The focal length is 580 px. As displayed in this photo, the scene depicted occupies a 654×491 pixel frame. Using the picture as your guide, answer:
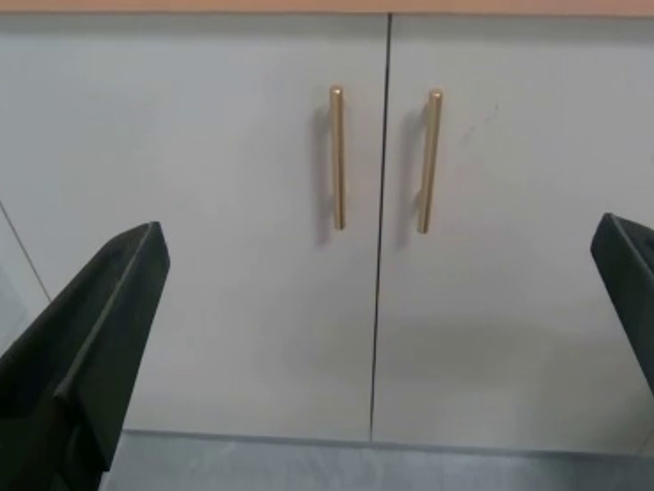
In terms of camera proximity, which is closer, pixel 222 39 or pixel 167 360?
pixel 222 39

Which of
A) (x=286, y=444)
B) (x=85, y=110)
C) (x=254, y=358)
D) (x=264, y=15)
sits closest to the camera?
(x=264, y=15)

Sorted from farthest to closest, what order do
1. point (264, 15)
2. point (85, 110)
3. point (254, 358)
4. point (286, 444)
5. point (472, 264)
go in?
point (286, 444) > point (254, 358) > point (472, 264) > point (85, 110) > point (264, 15)

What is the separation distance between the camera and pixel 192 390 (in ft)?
2.676

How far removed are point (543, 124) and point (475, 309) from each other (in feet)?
0.789

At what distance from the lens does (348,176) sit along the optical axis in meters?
0.551

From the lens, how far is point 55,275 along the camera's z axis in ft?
2.227

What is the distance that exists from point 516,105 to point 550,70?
3.8 centimetres

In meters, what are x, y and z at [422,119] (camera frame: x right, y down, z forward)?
(0.081, -0.108, 0.503)

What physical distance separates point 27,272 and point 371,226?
1.336 ft

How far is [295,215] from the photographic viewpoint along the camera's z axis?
23.10 inches

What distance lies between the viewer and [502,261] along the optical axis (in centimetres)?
60.7

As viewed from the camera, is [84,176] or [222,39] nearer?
[222,39]

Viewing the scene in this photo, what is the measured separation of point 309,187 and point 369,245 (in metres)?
0.094

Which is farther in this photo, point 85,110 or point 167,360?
point 167,360

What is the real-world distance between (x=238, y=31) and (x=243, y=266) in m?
0.263

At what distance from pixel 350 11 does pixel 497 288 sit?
0.341 m

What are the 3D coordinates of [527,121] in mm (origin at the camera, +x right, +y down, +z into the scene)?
(170, -106, 496)

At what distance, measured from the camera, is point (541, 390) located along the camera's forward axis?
753 millimetres

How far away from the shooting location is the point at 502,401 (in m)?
0.777

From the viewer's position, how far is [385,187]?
556 millimetres

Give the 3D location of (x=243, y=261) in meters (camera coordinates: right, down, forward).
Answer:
(-0.093, 0.019, 0.637)

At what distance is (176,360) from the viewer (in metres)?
0.769
